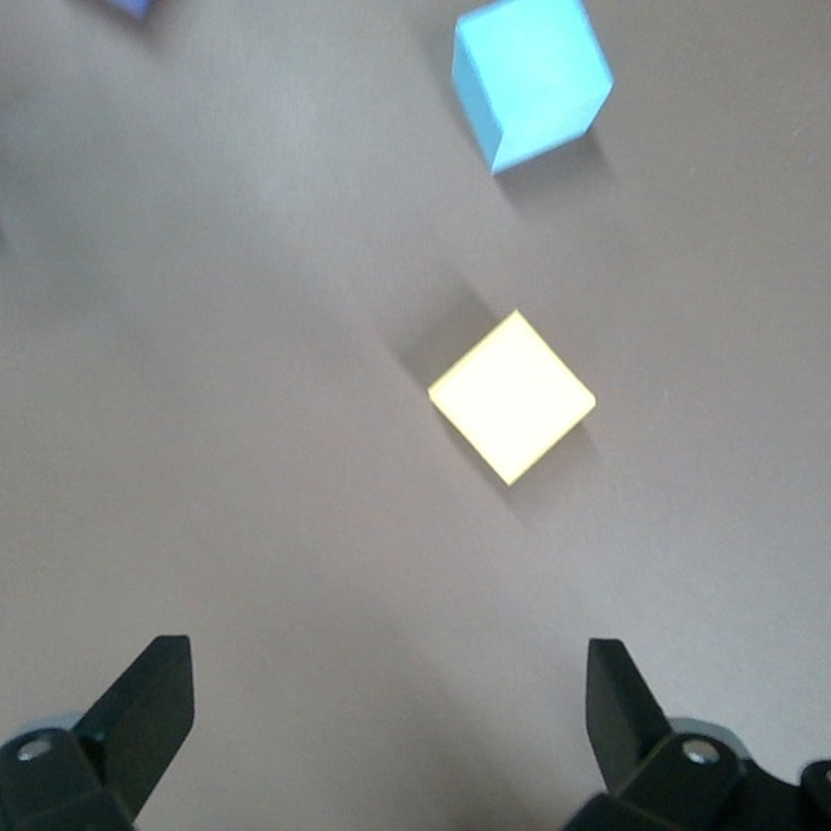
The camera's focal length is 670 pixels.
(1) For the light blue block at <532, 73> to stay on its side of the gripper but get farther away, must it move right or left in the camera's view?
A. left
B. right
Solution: B.
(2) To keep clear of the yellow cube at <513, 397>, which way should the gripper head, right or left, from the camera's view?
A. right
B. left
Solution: B.
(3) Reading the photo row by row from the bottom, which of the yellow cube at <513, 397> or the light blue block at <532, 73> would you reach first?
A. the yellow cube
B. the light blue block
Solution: A.
